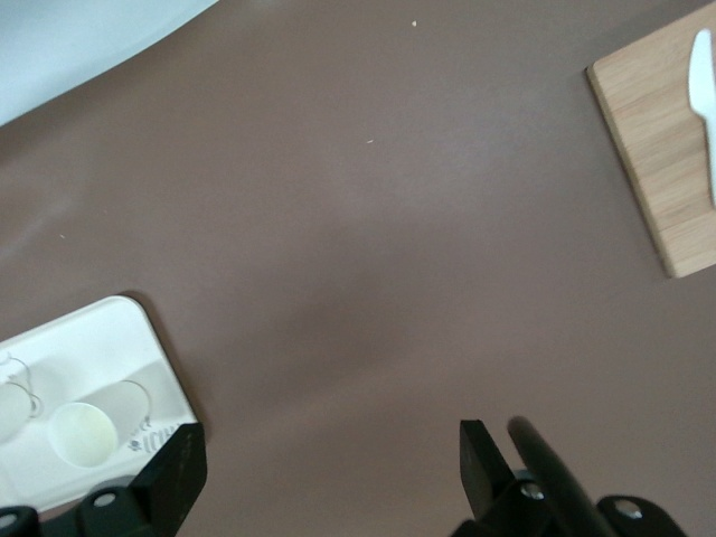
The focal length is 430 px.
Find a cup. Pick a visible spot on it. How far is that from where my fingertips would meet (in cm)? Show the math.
Where the fingertips would meet: pixel (331, 427), depth ≈ 16.4 cm
Cup: pixel (82, 433), depth ≈ 48.4 cm
Ahead = object depth - fingertip depth = 48.4 - 16.4 = 32.0 cm
Right of the fingertips ≈ -30.3 cm
Down from the fingertips ≈ 12.5 cm
Straight-line distance = sqrt(ahead^2 + right^2 + down^2) = sqrt(32.0^2 + (-30.3)^2 + 12.5^2) = 45.8 cm
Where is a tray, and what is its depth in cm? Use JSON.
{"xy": [112, 336], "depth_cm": 52.4}
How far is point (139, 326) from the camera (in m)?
0.519
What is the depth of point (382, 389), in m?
0.508
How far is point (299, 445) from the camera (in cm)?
52.8
